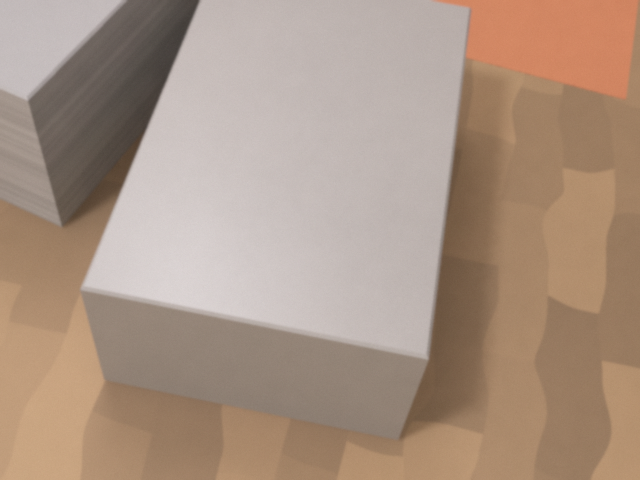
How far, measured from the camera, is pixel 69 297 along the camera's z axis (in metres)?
0.265

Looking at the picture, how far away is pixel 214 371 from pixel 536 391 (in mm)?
97

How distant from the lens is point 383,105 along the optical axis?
25.4 centimetres

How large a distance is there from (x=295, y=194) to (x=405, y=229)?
1.21 inches

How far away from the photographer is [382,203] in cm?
23.3

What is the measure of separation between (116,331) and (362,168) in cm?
7.9

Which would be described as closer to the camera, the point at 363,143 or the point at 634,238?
the point at 363,143

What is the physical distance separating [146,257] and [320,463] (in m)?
0.076

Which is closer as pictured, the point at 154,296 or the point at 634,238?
the point at 154,296

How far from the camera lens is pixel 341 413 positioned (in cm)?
23.9

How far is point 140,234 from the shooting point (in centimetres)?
22.0

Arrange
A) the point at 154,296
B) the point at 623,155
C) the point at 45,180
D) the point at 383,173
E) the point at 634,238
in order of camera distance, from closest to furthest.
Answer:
1. the point at 154,296
2. the point at 383,173
3. the point at 45,180
4. the point at 634,238
5. the point at 623,155

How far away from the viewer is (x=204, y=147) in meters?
0.239

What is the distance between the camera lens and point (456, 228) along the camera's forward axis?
0.293m

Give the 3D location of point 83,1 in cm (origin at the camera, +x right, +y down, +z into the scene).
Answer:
(-7.0, -7.0, 25.7)

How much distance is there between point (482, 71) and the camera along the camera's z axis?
0.339 metres

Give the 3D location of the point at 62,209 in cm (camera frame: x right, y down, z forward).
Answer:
(-8.1, -1.0, 27.5)

